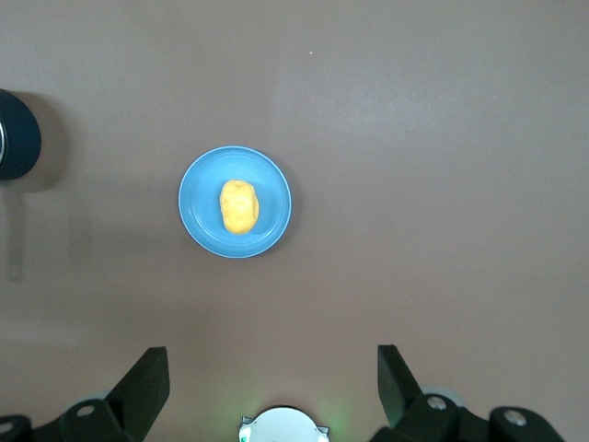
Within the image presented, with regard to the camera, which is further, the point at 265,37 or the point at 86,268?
the point at 86,268

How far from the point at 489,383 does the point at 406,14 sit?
700 mm

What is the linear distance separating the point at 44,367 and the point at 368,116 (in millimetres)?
813

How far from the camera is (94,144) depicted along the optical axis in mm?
628

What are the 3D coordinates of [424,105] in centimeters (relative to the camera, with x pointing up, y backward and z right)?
(19.7, -59.6, 21.5)

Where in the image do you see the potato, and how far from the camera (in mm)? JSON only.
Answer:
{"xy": [239, 206], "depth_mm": 590}

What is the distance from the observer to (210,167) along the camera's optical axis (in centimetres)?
62.5

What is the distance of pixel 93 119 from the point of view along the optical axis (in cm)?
61.9

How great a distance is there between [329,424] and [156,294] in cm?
44.1

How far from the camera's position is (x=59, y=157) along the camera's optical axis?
635 mm

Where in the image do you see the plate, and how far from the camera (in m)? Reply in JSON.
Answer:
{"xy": [198, 198], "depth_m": 0.637}

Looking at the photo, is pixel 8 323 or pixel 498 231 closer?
pixel 498 231

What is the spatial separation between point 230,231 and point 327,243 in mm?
175

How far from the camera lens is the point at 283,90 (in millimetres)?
599

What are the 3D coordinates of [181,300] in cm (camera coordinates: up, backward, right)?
(-15.1, -68.6, -22.2)

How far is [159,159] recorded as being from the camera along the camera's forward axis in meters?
0.63

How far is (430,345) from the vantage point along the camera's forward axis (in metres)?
0.69

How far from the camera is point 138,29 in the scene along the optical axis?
586mm

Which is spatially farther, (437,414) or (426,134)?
(426,134)
